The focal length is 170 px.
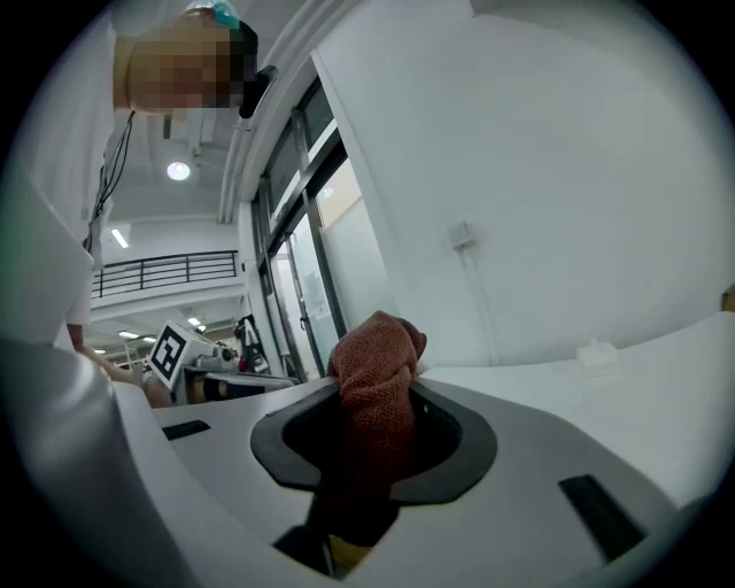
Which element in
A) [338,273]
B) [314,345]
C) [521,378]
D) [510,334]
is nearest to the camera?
[521,378]

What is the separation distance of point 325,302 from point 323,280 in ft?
0.831

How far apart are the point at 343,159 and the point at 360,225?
0.763 metres

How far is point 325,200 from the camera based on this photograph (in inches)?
67.27

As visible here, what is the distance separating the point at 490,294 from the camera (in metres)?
0.555

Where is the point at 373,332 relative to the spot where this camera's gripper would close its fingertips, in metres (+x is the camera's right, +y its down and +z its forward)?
(0.007, -0.028, 0.000)

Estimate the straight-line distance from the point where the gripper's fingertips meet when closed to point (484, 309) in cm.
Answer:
62.6

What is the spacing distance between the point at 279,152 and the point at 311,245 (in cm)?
253.8

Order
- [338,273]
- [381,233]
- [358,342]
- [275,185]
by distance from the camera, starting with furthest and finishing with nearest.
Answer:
[275,185], [338,273], [381,233], [358,342]

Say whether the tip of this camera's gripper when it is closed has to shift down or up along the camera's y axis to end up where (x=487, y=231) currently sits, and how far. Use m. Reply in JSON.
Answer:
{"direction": "up", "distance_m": 0.271}

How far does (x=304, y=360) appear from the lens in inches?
100.54

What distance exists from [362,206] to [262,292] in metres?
3.110

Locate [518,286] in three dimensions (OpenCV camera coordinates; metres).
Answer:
(0.486, -0.021, 0.487)

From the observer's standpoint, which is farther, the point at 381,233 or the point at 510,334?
the point at 381,233

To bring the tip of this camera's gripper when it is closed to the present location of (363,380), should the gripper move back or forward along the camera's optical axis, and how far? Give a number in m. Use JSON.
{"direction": "back", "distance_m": 0.022}

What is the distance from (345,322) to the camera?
5.329ft

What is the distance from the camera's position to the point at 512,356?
510mm

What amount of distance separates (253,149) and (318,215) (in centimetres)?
265.2

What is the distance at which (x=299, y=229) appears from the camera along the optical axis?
210.5cm

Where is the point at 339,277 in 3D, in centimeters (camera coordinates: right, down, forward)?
(-33.4, -14.9, 165.1)

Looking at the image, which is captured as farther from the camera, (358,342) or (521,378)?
(521,378)

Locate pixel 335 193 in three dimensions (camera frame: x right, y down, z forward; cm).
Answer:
(-38.2, -99.6, 158.2)

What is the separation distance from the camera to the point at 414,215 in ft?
2.350

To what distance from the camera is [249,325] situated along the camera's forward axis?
2.862 m

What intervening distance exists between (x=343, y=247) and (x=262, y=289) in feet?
9.153

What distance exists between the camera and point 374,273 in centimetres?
133.1

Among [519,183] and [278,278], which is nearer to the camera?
[519,183]
